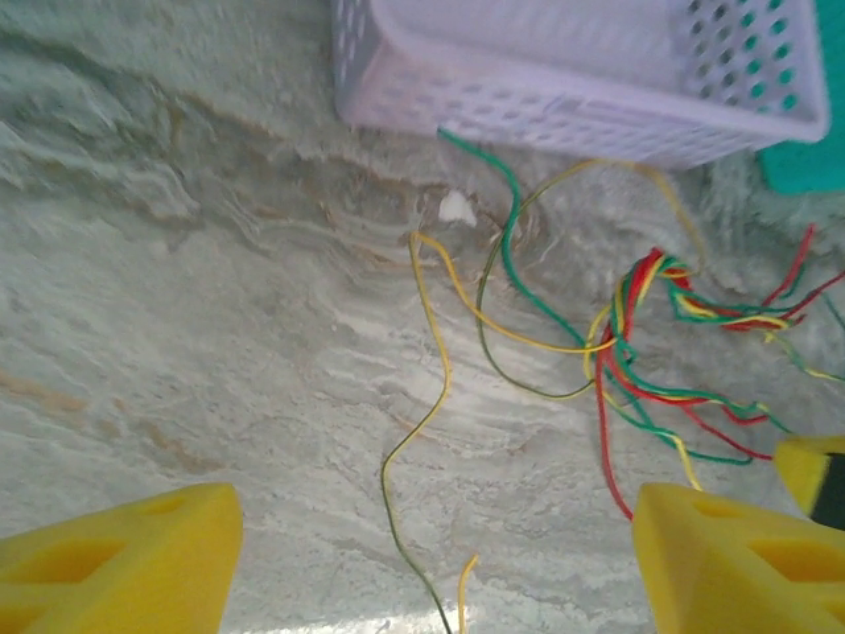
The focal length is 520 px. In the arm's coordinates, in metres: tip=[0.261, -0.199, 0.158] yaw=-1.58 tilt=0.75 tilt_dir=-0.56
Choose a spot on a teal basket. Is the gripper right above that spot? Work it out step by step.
Teal basket: pixel (796, 168)
Where the gripper would land: (289, 453)
Offset right in the picture ≈ 0.321 m
Offset up in the picture ≈ 0.178 m
Picture right, in the arm's axes = (cos(yaw), sin(yaw)) = (cos(-1.58), sin(-1.58)) = (-0.009, -1.000)
Picture up, in the arm's axes = (-sin(yaw), cos(yaw)) = (1.000, -0.009)
Move = offset right × picture right + offset up × picture up = 0.321 × (-0.009, -1.000) + 0.178 × (1.000, -0.009) = (0.175, -0.323) m
Goal = tip + move = (0.261, -0.199) + (0.175, -0.323) = (0.436, -0.522) m
Length of the move = √(0.175² + (-0.323)²) = 0.367 m
Lined up (within 0.02 m)? 0.367 ≥ 0.02, so no
